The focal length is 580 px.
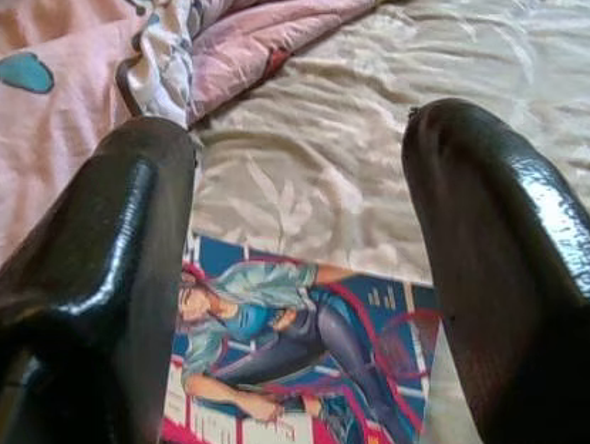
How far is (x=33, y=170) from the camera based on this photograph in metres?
0.398

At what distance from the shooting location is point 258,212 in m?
0.455

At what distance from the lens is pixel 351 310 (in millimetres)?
382

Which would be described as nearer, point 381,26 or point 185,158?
point 185,158

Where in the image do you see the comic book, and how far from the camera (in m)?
(296, 372), 0.356 m

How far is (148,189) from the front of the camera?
7.0 centimetres

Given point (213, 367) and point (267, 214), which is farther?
point (267, 214)

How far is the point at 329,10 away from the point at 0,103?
350 millimetres

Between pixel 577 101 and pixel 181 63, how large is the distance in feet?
1.290

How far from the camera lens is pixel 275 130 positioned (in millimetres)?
519

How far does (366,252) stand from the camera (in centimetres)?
43.6

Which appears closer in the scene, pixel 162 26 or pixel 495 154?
pixel 495 154

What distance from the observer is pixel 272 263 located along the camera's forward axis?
407mm

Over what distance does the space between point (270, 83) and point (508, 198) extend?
519mm

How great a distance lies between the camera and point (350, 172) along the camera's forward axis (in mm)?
491

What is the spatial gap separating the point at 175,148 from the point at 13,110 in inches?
15.25

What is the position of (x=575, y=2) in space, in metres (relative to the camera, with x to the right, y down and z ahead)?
(0.346, -0.272, 0.708)

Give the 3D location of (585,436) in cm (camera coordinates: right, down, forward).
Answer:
(3.6, 2.7, 7.0)
